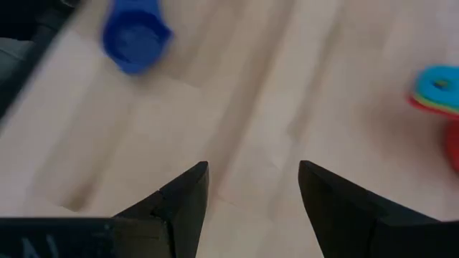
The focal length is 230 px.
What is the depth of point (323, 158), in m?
0.203
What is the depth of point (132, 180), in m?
0.188
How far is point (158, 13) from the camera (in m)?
0.193
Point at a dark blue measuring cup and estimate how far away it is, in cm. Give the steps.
Position in the image: (138, 34)
Endpoints: (102, 37), (170, 37)
Span in pixels = 170 − 102 = 68 px
Physical span ≈ 5.4 cm
Depth = focal length × physical span / span in pixels = 230 × 5.4 / 68 = 18.3 cm
